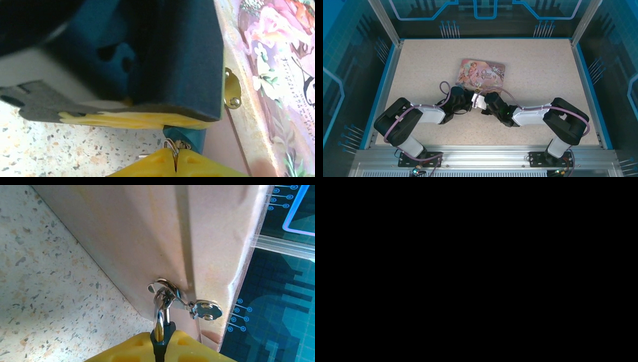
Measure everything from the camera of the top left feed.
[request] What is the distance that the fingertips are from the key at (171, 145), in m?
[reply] 0.008 m
